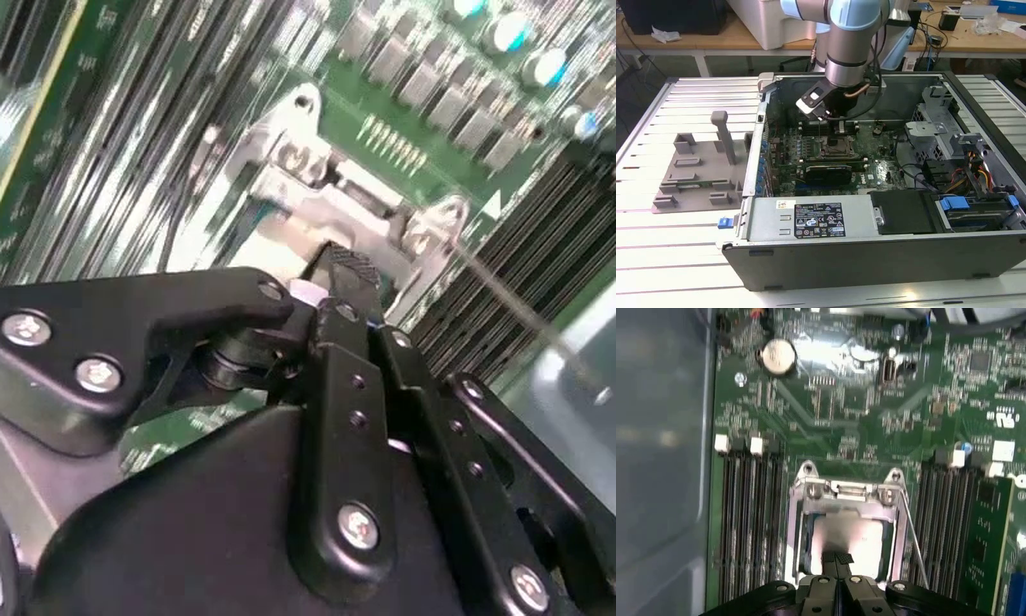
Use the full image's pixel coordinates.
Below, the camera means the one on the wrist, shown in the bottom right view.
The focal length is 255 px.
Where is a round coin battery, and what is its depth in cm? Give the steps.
Pixel: (777, 356)
Endpoints: (766, 343), (789, 371)
Size in the image = sqrt((789 - 766)**2 + (371 - 343)**2) = 36 px
Real size ~ 2.2 cm
Distance from the camera = focal length * real size / size in the image = 255 * 2.2 / 36 = 15.6 cm
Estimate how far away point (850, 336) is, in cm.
15.7
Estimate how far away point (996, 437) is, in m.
0.160
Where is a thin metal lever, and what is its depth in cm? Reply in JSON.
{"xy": [913, 535], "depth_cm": 16.5}
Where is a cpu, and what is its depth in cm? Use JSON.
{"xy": [856, 535], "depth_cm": 15.9}
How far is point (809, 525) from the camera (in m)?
0.162
